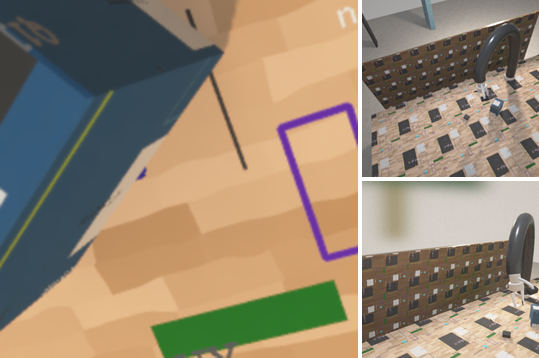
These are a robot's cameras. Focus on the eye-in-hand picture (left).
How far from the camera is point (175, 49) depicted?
0.163 m

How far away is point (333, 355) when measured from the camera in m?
0.204

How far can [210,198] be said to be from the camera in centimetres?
20.4

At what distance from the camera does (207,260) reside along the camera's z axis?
0.209 metres

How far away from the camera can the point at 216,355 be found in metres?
0.217
